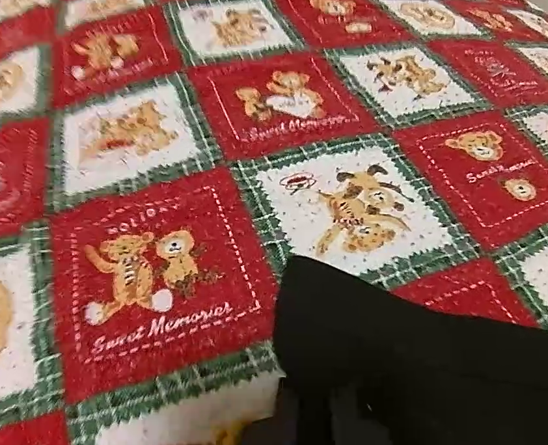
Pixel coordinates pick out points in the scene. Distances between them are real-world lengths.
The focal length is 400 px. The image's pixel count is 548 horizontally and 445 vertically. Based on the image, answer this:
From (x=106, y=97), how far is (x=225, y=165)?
4.14 inches

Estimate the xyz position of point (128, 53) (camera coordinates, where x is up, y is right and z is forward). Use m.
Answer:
(0.127, -0.107, 0.263)

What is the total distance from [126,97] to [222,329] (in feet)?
0.545

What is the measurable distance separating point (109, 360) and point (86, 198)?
0.086m

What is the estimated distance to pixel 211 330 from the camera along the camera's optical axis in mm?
144

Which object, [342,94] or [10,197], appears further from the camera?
[342,94]

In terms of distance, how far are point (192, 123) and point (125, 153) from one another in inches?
1.60

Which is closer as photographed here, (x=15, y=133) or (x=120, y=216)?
(x=120, y=216)

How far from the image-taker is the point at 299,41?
0.903 feet

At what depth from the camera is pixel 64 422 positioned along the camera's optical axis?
11.7 centimetres

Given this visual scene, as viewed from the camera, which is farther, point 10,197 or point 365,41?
point 365,41

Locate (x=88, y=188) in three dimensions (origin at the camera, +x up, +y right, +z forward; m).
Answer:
(0.020, -0.094, 0.188)

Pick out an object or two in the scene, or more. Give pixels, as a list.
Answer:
- leg cuff [434,350]

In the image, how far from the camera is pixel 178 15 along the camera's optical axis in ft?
0.971

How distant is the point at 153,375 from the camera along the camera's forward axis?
0.433 feet

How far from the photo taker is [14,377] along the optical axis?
12.5 cm

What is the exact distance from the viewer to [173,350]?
139mm

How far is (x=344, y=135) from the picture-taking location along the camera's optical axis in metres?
0.214
